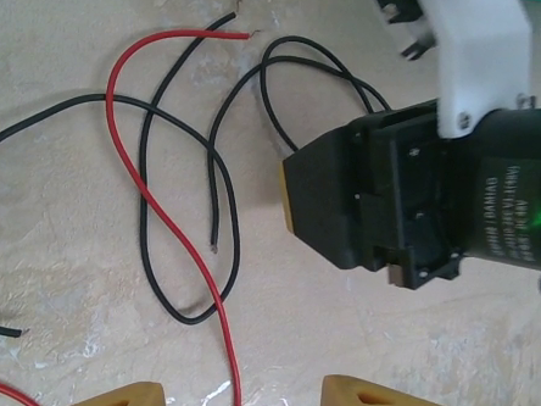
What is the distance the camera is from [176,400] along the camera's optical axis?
0.220m

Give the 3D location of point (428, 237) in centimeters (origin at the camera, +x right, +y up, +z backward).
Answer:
(5.6, -1.2, -17.2)

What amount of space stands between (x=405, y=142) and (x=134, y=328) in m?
0.143

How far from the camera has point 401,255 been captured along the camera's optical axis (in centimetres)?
17.4

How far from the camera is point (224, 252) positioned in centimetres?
24.4

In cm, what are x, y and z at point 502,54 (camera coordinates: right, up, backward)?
(7.6, 4.9, -16.4)

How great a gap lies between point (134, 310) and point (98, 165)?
0.229 ft

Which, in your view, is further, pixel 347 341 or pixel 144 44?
pixel 347 341

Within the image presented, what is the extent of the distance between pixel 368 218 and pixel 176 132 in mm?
112

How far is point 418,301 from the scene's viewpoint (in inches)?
12.29

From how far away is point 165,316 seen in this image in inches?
8.78

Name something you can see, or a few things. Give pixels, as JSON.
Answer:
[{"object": "red cable", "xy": [146, 193]}]

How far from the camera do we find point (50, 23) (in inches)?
8.46

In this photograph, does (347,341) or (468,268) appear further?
(468,268)

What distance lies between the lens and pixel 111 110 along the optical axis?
0.701ft

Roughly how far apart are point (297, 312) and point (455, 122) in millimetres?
144

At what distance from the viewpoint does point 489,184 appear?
0.502ft

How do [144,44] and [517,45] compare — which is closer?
[517,45]
